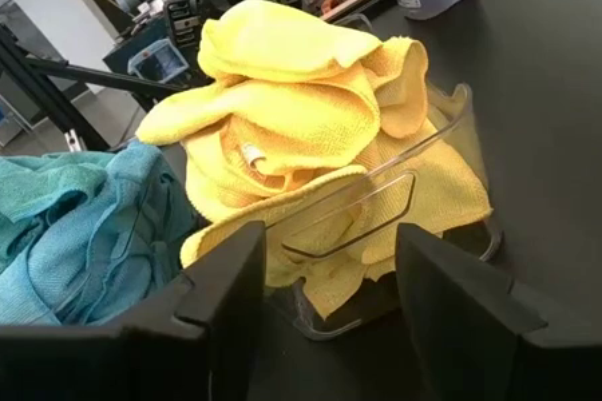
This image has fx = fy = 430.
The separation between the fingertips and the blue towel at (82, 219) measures 27 centimetres.
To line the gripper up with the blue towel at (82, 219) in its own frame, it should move 17 centimetres left and 10 centimetres down.
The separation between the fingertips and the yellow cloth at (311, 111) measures 14 centimetres.
